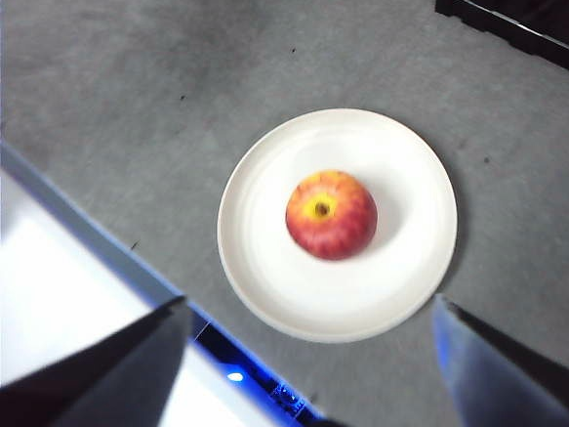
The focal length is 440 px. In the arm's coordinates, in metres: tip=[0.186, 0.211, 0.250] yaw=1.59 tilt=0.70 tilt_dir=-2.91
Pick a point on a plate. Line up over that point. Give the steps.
Plate: pixel (313, 299)
Spot straight below the gripper: (367, 344)
Offset right in the picture: about -0.043 m
Offset up in the picture: about 0.035 m
Picture right, in the arm's axes = (cos(yaw), sin(yaw)) = (cos(1.59), sin(1.59)) = (-0.019, 1.000)
Picture up, in the arm's axes = (-sin(yaw), cos(yaw)) = (-1.000, -0.019)
Move = offset right * picture right + offset up * picture up = -0.043 * (-0.019, 1.000) + 0.035 * (-1.000, -0.019) = (-0.034, -0.044) m
Target = tip + move = (0.186, 0.211) + (-0.034, -0.044) = (0.152, 0.167) m
Distance to move = sqrt((-0.034)^2 + (-0.044)^2) = 0.056 m
Lined up already (within 0.02 m)? 0.056 >= 0.02, so no
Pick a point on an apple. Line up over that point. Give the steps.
Apple: pixel (330, 208)
Spot straight below the gripper: (367, 344)
Offset right in the picture: about -0.021 m
Offset up in the picture: about 0.093 m
Picture right, in the arm's axes = (cos(yaw), sin(yaw)) = (cos(1.59), sin(1.59)) = (-0.019, 1.000)
Picture up, in the arm's axes = (-sin(yaw), cos(yaw)) = (-1.000, -0.019)
Move = offset right * picture right + offset up * picture up = -0.021 * (-0.019, 1.000) + 0.093 * (-1.000, -0.019) = (-0.093, -0.023) m
Target = tip + move = (0.186, 0.211) + (-0.093, -0.023) = (0.093, 0.188) m
Distance to move = sqrt((-0.093)^2 + (-0.023)^2) = 0.096 m
Lined up already (within 0.02 m)? 0.096 >= 0.02, so no
